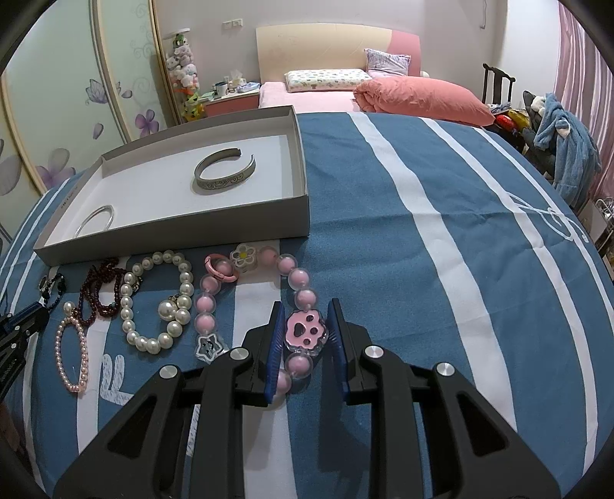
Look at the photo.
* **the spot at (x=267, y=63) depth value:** 153.1 cm
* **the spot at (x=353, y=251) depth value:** 15.4 cm
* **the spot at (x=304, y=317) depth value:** 12.0 cm
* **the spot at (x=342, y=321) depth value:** 10.0 cm
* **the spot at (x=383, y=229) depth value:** 16.6 cm
